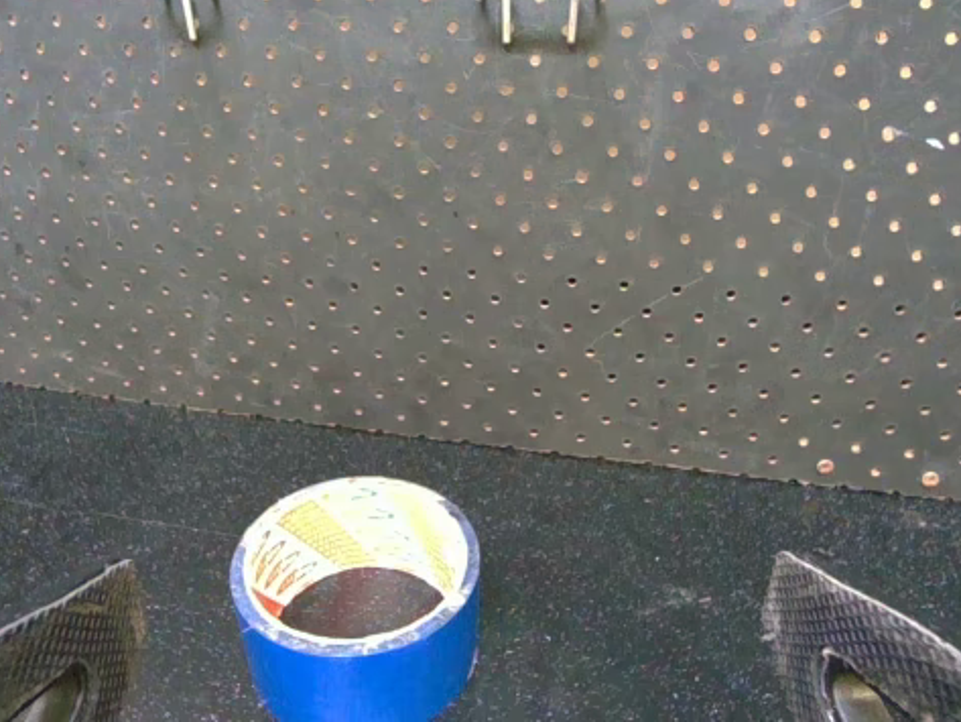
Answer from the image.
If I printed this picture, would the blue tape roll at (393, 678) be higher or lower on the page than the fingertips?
lower
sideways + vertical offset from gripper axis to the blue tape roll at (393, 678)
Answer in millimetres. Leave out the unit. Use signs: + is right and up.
[-23, -127]
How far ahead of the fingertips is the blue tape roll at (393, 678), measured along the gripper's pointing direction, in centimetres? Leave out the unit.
7.4
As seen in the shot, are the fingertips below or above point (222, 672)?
above
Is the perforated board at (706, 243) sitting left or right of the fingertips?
right
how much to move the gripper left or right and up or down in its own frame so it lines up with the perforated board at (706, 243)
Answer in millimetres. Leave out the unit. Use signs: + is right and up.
[115, -26]
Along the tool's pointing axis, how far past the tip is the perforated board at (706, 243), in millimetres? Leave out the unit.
235
